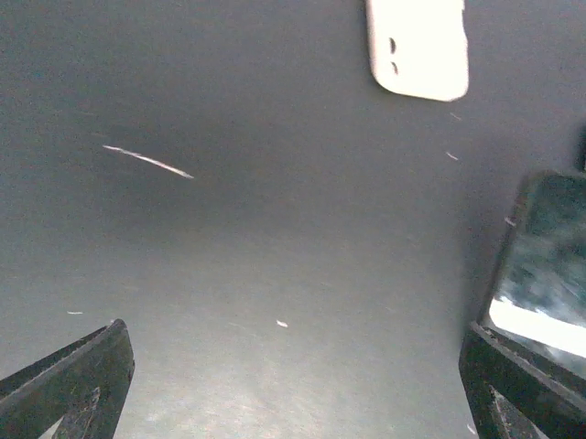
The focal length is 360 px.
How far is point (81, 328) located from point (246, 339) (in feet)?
0.27

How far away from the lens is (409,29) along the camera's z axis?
257 millimetres

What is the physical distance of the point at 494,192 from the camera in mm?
286

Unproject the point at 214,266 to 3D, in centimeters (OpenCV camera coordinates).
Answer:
(-4.3, 2.4, 19.7)

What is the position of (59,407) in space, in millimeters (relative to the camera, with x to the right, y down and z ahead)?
(-45, 35, 68)

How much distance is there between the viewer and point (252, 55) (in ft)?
0.70

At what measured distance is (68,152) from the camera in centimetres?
17.3

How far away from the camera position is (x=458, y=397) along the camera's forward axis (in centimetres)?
25.7

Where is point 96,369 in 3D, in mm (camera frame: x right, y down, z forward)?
(-44, 33, 79)

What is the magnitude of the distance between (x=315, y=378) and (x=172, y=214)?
127 millimetres

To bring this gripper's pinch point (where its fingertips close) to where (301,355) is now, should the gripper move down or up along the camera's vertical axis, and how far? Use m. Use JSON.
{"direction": "down", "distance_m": 0.046}

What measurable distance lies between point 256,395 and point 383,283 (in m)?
0.10

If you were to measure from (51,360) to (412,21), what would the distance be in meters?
0.29

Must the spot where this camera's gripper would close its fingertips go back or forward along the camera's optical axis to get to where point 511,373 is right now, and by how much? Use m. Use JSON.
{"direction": "back", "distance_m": 0.023}

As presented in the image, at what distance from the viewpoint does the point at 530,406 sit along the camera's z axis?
0.222 ft

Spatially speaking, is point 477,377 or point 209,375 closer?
point 477,377

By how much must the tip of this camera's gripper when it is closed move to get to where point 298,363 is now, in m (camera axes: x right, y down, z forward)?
(0.002, 0.050, 0.116)

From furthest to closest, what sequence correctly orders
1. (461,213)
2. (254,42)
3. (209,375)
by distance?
(461,213)
(254,42)
(209,375)

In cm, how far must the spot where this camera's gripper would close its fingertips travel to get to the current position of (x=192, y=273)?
11.1

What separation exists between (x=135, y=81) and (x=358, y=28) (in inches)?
5.97

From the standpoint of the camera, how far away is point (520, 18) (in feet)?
1.03

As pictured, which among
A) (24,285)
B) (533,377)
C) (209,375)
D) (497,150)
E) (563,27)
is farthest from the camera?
(563,27)

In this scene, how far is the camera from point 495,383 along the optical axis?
79mm

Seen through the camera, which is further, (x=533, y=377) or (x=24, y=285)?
(x=24, y=285)

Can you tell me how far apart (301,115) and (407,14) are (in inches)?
4.66

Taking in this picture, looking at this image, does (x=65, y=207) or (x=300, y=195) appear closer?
(x=65, y=207)

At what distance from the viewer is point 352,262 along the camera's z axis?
23.1 cm
